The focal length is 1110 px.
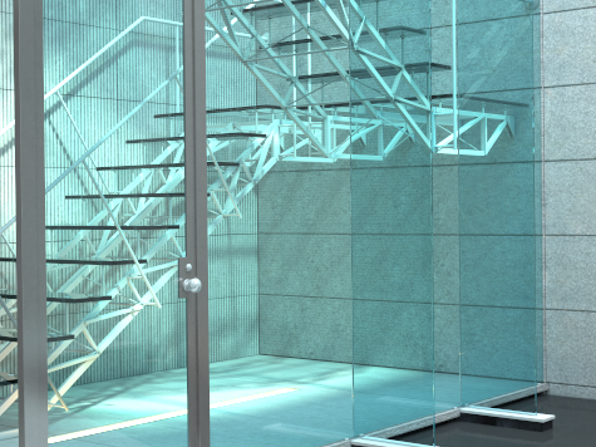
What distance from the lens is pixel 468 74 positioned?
5.47 m

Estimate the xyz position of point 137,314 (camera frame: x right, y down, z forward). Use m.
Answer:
(-0.54, 0.31, 3.71)

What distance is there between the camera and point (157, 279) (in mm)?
3789

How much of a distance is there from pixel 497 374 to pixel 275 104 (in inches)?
74.9

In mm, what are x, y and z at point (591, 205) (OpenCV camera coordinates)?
(1546, -97, 6131)

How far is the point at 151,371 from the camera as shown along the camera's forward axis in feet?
12.3

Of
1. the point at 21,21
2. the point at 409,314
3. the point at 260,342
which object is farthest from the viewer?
the point at 409,314

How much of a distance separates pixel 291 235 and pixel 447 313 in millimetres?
1305

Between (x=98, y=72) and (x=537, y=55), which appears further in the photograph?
(x=537, y=55)

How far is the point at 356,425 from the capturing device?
15.6ft

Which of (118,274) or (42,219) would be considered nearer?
(42,219)

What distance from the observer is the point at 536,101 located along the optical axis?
6222mm

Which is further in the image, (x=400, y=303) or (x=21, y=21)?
(x=400, y=303)

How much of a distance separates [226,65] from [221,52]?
6 centimetres

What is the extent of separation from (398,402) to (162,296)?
4.24ft

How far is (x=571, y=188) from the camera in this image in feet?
20.3

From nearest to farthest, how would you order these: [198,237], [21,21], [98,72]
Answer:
[21,21] → [98,72] → [198,237]

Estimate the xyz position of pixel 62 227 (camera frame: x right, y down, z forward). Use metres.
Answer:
(-0.74, 0.01, 3.43)

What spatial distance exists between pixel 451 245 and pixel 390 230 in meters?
0.89

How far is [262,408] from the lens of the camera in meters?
4.26

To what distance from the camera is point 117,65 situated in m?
3.63

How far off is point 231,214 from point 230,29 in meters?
0.68

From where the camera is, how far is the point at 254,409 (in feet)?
13.8
